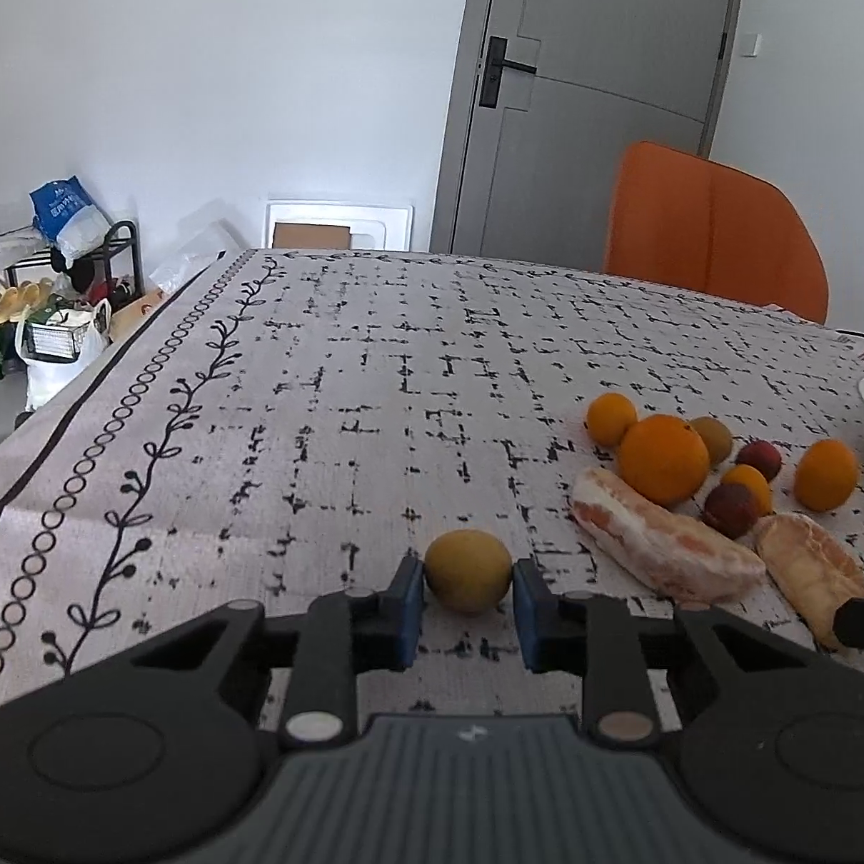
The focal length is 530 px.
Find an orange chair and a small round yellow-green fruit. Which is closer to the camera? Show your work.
Orange chair: pixel (712, 226), depth ≈ 76.9 cm
Small round yellow-green fruit: pixel (468, 570), depth ≈ 14.5 cm
Depths: 14.5 < 76.9
Answer: small round yellow-green fruit
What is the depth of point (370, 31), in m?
1.197
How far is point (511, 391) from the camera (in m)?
0.276
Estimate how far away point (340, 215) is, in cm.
151.6
